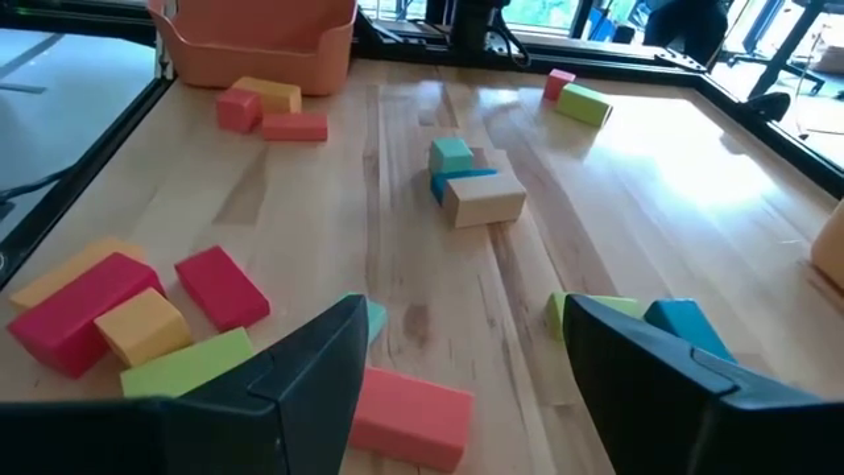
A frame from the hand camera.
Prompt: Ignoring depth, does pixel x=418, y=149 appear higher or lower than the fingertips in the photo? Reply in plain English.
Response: In the photo, pixel x=418, y=149 appears higher than the fingertips.

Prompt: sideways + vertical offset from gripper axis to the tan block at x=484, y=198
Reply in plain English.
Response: In the end effector's frame, pointing the fingers straight at the tan block at x=484, y=198 calls for a shift of 3.0cm to the right and 3.4cm down.

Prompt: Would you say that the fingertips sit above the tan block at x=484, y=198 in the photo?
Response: No.

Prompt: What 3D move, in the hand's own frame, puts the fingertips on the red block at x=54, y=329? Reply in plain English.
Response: In the gripper's own frame, the offset from the fingertips to the red block at x=54, y=329 is 19.5cm to the left, 5.9cm down and 8.4cm forward.

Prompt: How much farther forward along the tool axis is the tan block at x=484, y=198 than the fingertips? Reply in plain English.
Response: 23.1cm or so.

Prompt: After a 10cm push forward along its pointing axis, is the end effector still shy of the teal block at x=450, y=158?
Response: yes

